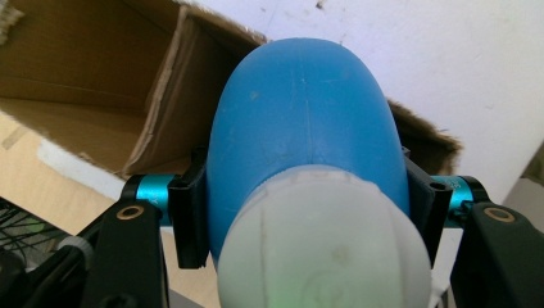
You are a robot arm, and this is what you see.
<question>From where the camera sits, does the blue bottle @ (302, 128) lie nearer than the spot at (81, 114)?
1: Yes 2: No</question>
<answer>1</answer>
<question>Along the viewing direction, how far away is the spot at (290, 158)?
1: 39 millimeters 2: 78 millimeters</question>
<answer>2</answer>
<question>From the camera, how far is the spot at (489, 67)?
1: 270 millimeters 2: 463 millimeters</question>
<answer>1</answer>
